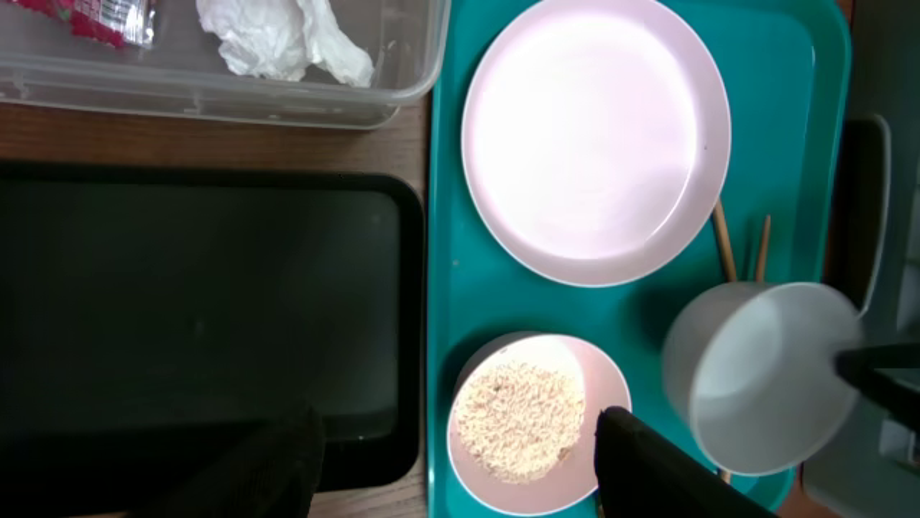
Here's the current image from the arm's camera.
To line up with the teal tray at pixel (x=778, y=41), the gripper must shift right.
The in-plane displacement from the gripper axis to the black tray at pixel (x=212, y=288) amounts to 0.151 m to the left and 0.067 m down.
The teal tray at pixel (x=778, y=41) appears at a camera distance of 0.338 m.
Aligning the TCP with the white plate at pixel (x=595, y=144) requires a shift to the right.
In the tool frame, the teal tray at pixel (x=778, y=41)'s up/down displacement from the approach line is 0.068 m up.
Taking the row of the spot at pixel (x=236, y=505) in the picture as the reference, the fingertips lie above it.
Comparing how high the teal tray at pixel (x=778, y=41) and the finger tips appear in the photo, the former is higher.
